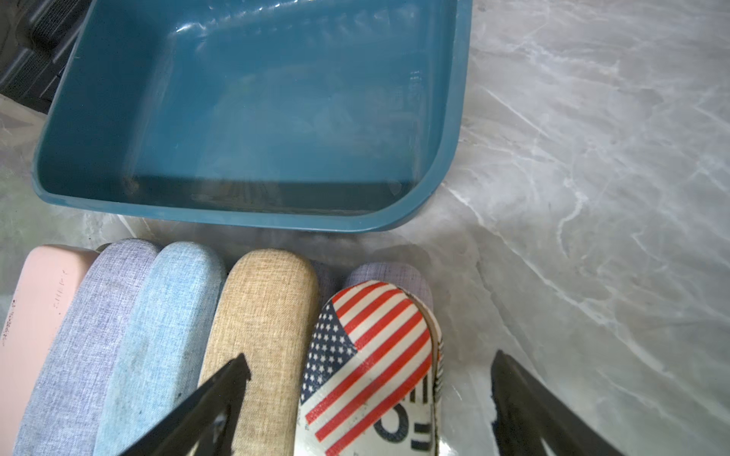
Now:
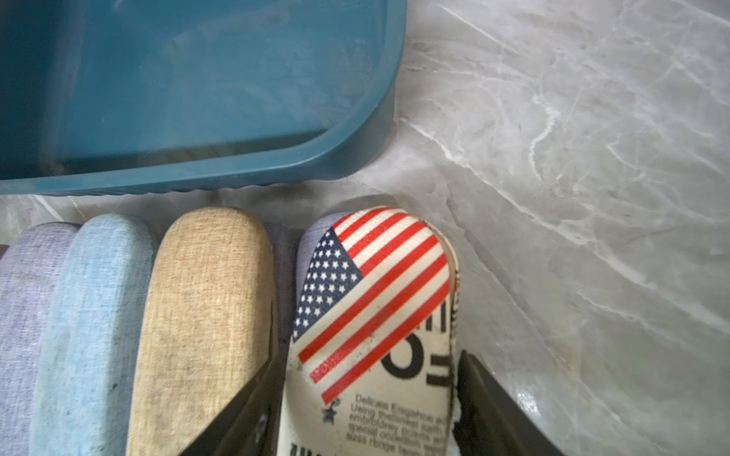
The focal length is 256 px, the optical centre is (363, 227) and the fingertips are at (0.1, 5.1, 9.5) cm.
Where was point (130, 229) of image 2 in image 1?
[206, 260]
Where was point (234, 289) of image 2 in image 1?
[288, 326]
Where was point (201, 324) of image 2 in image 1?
[259, 352]
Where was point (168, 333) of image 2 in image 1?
[230, 355]
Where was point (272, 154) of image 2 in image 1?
[325, 218]
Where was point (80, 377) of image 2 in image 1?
[154, 383]
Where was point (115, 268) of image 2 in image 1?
[192, 292]
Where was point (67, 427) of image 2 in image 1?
[138, 425]
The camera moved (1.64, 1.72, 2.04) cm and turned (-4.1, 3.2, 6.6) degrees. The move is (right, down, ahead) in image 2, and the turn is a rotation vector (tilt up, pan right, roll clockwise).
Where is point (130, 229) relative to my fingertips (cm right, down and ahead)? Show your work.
Match in image 1: (206, 260)
Lens distortion: small
Without the rotation = (206, 260) rotated by (4.1, -3.2, -6.6) degrees = (191, 262)
Disparity in x = 191 − 130 = 61 px
Pixels from centre = 191 − 363 = -172 px
Depth = (focal length × move right − pixels from centre × move ahead) ÷ disparity = (256 × 1.64 − (-172) × 2.04) ÷ 61 = (419.84 − (-350.88)) ÷ 61 = 770.72 ÷ 61 = 12.6 cm
Right of the camera = (x − centre x) × depth ÷ focal length = (130 − 363) × 12.6 ÷ 256 = -11.5 cm
Down from the camera = (y − centre y) × depth ÷ focal length = (229 − 227) × 12.6 ÷ 256 = 0.1 cm
From the fingertips = (right, down, depth) − fingertips = (-11.5, 0.1, 12.6) − (0.1, 5.1, 9.5) = (-11.6, -5.0, 3.1) cm
Is that point where the fingertips would close? no
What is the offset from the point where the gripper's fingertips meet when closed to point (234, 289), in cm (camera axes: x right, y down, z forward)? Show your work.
Match in image 1: (288, 326)
Lens distortion: small
Without the rotation = (288, 326) rotated by (4.1, -3.2, -6.6) degrees = (285, 316)
Disparity in x = 285 − 234 = 51 px
Pixels from centre = 285 − 363 = -78 px
Depth = (focal length × move right − pixels from centre × move ahead) ÷ disparity = (256 × 1.64 − (-78) × 2.04) ÷ 51 = (419.84 − (-159.12)) ÷ 51 = 578.96 ÷ 51 = 11.4 cm
Right of the camera ≈ -5.8 cm
Down from the camera ≈ 2.6 cm
From the fingertips = (right, down, depth) − fingertips = (-5.8, 2.6, 11.4) − (0.1, 5.1, 9.5) = (-5.9, -2.5, 1.9) cm
Is that point where the fingertips would close? no
